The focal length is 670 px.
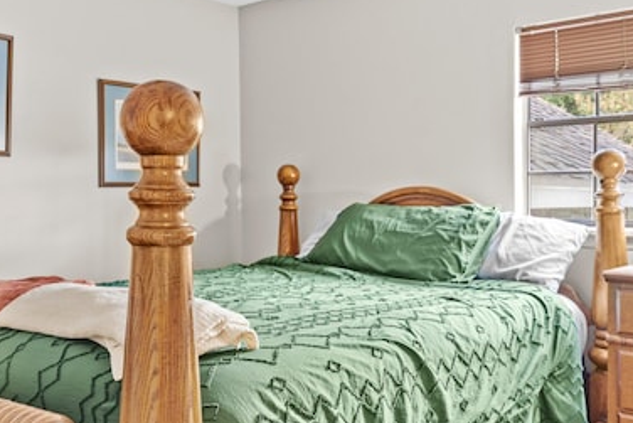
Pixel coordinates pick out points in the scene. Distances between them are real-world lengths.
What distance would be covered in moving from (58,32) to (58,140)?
1.77 ft

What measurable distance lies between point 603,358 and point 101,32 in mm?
2784

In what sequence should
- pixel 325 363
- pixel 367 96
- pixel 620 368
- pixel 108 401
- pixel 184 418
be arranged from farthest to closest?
pixel 367 96 > pixel 620 368 > pixel 325 363 > pixel 108 401 > pixel 184 418

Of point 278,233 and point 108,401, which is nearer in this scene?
point 108,401

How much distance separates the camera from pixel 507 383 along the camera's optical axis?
1966 mm

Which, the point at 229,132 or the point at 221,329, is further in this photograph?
the point at 229,132

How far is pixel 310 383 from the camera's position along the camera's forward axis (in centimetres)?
132

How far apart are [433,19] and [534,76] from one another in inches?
23.4

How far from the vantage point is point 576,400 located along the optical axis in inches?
88.4

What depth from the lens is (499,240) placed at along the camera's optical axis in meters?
2.83

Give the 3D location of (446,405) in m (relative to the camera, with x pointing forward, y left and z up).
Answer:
(1.64, -0.31, -0.46)

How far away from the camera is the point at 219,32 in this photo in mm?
4141

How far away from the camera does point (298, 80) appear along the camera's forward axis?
3.96 metres

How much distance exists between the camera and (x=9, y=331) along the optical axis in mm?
1510

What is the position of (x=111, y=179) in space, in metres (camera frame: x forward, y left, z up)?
(3.53, 1.09, 0.17)

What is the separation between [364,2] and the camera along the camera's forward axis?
12.0 ft

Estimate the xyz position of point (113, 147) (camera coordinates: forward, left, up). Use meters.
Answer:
(3.53, 1.08, 0.34)

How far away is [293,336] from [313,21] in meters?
2.69

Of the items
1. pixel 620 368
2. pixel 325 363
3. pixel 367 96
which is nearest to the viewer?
pixel 325 363

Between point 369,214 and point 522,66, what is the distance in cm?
100

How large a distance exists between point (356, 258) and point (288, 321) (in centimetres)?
117

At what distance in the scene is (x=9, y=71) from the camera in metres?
3.08

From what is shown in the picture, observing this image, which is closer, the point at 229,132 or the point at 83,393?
the point at 83,393
